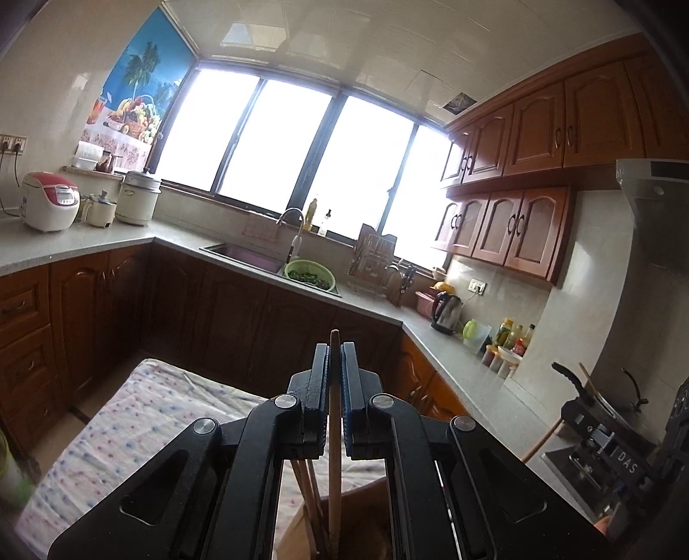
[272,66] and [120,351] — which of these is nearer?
[120,351]

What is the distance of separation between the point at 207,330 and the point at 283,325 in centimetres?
43.3

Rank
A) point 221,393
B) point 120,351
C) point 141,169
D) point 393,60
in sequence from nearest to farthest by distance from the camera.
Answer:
point 221,393, point 120,351, point 393,60, point 141,169

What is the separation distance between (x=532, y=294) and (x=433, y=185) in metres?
1.22

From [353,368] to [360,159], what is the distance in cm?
209.0

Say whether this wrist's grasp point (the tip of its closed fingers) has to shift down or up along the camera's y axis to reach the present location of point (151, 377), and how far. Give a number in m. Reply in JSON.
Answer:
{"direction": "down", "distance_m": 0.148}

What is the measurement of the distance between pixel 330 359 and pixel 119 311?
4.619ft

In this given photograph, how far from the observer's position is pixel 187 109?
1.68m

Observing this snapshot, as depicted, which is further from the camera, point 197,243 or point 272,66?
point 272,66

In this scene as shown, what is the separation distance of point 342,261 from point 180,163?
157.3 centimetres

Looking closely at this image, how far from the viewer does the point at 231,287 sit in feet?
4.17

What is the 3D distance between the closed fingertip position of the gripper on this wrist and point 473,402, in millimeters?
767

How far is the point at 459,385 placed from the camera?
76.9cm

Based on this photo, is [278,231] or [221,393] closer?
[221,393]

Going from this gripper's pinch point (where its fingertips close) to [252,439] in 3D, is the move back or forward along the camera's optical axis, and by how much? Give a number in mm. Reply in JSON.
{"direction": "back", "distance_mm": 70}

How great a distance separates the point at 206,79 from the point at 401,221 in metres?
2.14

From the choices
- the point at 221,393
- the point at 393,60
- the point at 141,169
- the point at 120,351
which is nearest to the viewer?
the point at 221,393

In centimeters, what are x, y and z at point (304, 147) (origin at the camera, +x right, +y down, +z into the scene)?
(-20.8, -104.6, 187.6)

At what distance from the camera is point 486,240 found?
4.169 feet

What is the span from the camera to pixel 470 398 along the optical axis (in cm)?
69.0

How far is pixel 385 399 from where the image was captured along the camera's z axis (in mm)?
80

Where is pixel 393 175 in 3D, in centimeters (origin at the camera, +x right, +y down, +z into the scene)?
(49.6, -85.0, 196.3)

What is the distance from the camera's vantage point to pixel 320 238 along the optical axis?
5.929ft

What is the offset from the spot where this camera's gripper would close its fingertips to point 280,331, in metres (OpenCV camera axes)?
(-0.263, 0.215, 1.215)

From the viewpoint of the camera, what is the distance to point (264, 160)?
1875 mm

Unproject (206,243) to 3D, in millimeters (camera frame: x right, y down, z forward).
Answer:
(-756, -236, 1470)

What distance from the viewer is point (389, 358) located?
135.7cm
